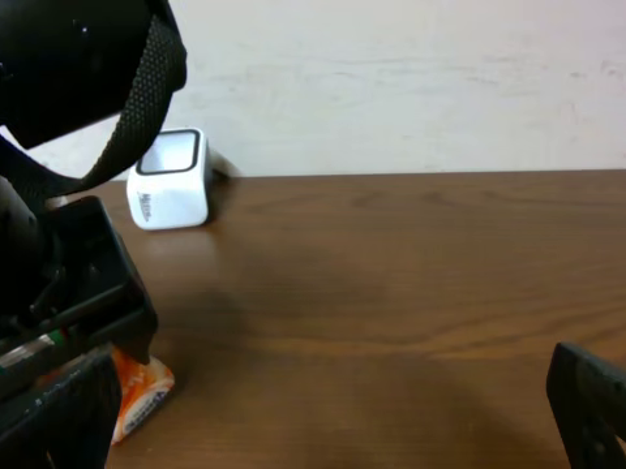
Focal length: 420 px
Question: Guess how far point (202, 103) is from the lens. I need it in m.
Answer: Approx. 0.581 metres.

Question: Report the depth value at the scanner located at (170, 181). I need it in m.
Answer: Approx. 0.469 metres.

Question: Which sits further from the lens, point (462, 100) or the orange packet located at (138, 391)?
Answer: Point (462, 100).

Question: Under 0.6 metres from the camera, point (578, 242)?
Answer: Yes.

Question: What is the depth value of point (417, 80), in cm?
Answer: Approx. 54.0 centimetres.

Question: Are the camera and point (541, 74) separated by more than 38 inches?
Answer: No.

